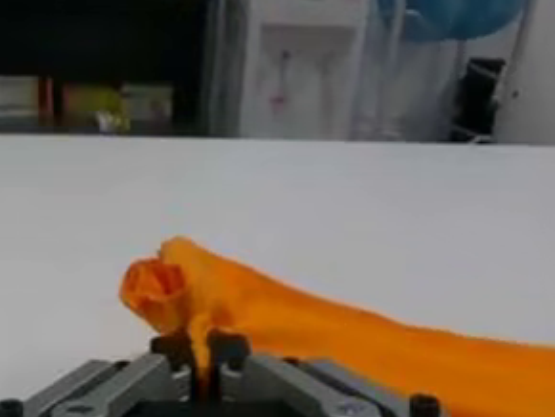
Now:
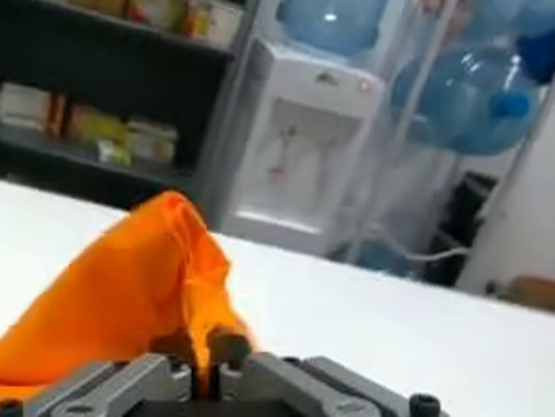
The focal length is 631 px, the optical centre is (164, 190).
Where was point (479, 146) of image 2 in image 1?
[479, 26]
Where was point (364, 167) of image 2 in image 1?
[367, 79]
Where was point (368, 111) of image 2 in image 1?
[359, 18]
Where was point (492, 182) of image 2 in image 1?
[499, 64]
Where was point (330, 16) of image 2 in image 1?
out of view
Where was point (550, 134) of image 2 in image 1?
[547, 3]
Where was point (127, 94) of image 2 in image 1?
[113, 61]
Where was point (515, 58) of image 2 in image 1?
out of view
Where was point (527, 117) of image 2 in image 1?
out of view
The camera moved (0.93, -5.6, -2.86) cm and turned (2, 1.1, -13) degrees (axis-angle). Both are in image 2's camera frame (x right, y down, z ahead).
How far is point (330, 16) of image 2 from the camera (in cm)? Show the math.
In image 1: out of view, so can't triangulate
Depth ≈ 154.8 cm
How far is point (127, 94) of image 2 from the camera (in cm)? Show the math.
In image 1: (113, 61)
Lens distortion: small
With the camera's turn undone = (113, 61) rotated by (-2, -1.1, 13) degrees = (129, 74)
Parallax in y = 74 - 94 = -20 px
Pixels from centre = 74 - 190 = -116 px
Depth = (focal length × move down - pixels from centre × move ahead) / parallax = (631 × (-5.6) - (-116) × (-2.86)) / (-20) = (-3533.6 - 331.76) / (-20) = -3865.36 / (-20) = 193.3 cm
